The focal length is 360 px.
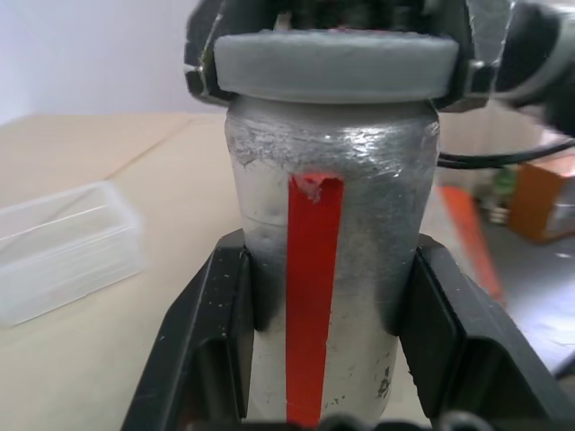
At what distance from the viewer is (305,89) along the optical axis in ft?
0.188

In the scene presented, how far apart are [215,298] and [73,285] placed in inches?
7.80

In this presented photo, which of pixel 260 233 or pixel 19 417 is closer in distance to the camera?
pixel 260 233

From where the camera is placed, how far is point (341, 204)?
6.3cm

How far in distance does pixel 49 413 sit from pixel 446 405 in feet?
0.539

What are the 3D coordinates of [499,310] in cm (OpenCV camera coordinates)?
(3.8, 1.7, 6.3)

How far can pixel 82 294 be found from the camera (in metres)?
0.215

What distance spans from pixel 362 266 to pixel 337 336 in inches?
0.75

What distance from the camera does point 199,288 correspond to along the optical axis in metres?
0.070

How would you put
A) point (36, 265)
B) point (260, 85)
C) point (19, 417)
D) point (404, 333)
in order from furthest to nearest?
point (36, 265) → point (19, 417) → point (404, 333) → point (260, 85)

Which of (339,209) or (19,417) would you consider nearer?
(339,209)

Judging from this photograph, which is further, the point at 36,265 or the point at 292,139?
the point at 36,265

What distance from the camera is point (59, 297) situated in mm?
213

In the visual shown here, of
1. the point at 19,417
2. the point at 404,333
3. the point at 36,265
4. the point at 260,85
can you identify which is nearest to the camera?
the point at 260,85

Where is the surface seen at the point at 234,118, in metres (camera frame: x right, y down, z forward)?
(-0.010, -0.019, 0.068)

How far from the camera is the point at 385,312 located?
0.079m

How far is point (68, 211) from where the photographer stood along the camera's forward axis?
28.4 cm

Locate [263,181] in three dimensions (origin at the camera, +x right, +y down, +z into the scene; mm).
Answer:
(-4, -7, 67)

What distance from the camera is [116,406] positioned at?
0.150m

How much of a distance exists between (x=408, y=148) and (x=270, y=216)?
0.028 meters

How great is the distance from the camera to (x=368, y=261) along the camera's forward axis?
0.069m

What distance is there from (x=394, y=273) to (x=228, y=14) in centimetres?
6.0

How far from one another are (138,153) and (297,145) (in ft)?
1.334
